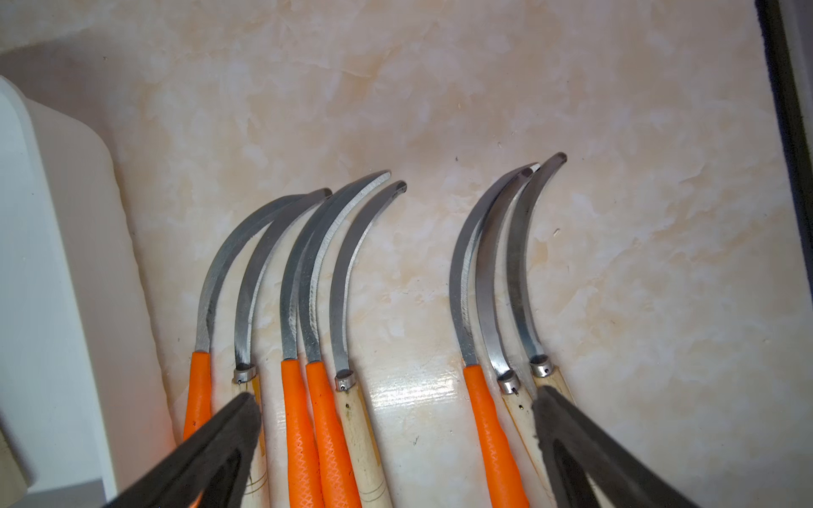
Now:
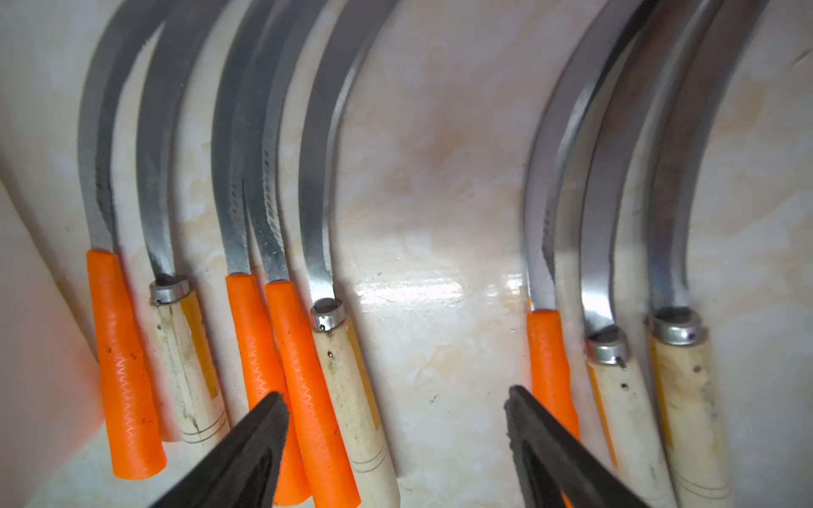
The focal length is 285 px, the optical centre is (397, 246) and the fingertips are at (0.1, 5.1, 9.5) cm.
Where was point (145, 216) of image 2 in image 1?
[237, 326]
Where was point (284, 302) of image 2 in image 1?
[317, 375]
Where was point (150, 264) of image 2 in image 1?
[234, 357]
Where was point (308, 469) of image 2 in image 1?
[329, 506]
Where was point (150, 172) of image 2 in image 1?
[245, 300]
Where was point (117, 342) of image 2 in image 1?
[199, 418]
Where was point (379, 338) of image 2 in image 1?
[377, 397]
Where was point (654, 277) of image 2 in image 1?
[523, 340]
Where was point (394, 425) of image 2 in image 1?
[390, 468]
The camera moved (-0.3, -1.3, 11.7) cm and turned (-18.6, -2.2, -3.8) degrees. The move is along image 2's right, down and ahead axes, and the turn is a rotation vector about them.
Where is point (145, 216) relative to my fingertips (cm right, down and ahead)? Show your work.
Match in image 1: (237, 326)
Lens distortion: small
With the camera's turn undone = (237, 326) rotated by (18.6, 2.2, 3.8) degrees = (254, 221)
Shift in x = 254 − 145 = 109 px
Pixels from centre = 254 − 397 = -143 px
Depth = (focal length × move right − pixels from centre × move ahead) / shift = (285 × (-0.3) − (-143) × 11.7) / 109 = (-85.5 − (-1673.1)) / 109 = 1587.6 / 109 = 14.6 cm
Right of the camera = (x − centre x) × depth / focal length = (145 − 397) × 14.6 / 285 = -12.9 cm
Down from the camera = (y − centre y) × depth / focal length = (216 − 246) × 14.6 / 285 = -1.5 cm
From the fingertips = (right, down, depth) − fingertips = (-12.9, -1.5, 14.6) − (0.1, 5.1, 9.5) = (-13.0, -6.6, 5.1) cm
Would the fingertips close on that exact spot? no
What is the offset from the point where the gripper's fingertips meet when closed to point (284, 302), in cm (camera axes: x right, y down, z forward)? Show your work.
Match in image 1: (317, 375)
Lens distortion: small
With the camera's turn undone = (317, 375) rotated by (18.6, 2.2, 3.8) degrees = (330, 269)
Shift in x = 330 − 284 = 46 px
Pixels from centre = 330 − 397 = -67 px
Depth = (focal length × move right − pixels from centre × move ahead) / shift = (285 × (-0.3) − (-67) × 11.7) / 46 = (-85.5 − (-783.9)) / 46 = 698.4 / 46 = 15.2 cm
Right of the camera ≈ -6.0 cm
Down from the camera ≈ 2.8 cm
From the fingertips = (right, down, depth) − fingertips = (-6.0, 2.8, 15.2) − (0.1, 5.1, 9.5) = (-6.1, -2.3, 5.7) cm
Would the fingertips close on that exact spot? no
